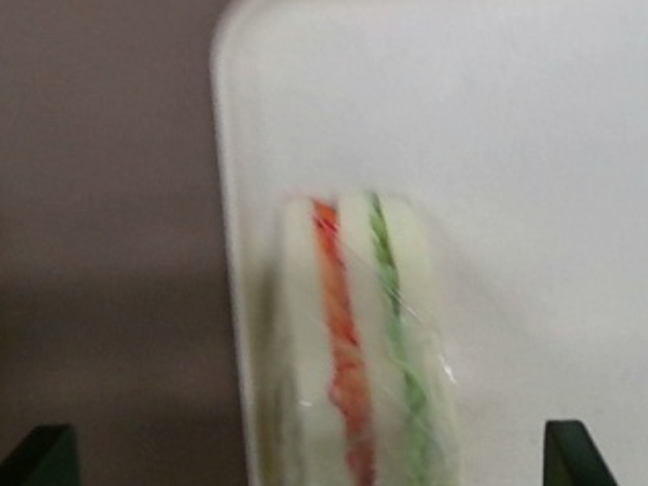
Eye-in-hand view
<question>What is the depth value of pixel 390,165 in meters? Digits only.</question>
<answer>0.296</answer>
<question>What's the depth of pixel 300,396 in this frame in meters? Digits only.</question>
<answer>0.263</answer>
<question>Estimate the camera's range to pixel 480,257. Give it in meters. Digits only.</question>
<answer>0.299</answer>
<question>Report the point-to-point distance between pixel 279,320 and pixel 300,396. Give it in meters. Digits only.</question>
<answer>0.043</answer>
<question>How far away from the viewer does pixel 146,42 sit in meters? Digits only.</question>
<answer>0.301</answer>
